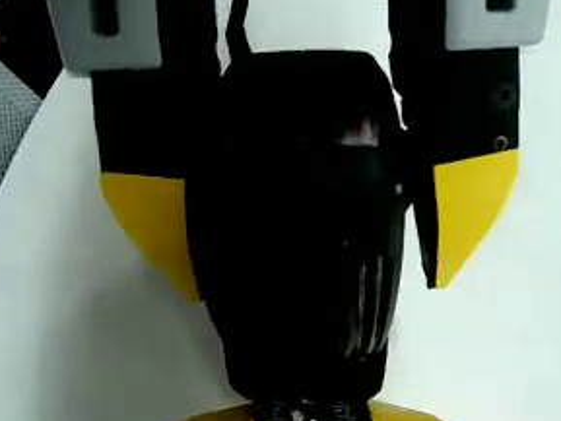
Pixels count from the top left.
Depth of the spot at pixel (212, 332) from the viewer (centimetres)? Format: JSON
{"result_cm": 14.2}
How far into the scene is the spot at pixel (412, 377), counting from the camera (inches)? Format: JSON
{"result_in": 4.9}
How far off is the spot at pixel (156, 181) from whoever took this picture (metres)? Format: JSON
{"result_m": 0.086}
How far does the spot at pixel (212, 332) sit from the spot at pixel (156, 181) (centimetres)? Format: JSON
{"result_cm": 7.6}
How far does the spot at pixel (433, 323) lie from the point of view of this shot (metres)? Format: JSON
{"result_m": 0.134}
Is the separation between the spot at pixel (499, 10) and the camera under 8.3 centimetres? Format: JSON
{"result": true}
